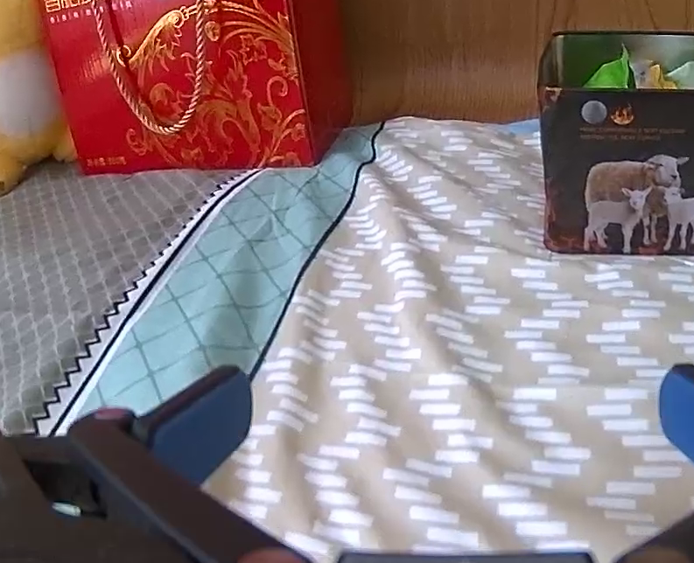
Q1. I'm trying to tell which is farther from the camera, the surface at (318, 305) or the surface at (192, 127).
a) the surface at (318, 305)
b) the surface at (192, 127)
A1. b)

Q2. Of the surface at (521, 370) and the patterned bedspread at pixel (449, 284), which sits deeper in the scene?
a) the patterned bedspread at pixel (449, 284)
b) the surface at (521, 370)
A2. a)

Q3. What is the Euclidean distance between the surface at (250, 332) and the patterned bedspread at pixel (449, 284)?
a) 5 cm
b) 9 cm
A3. b)

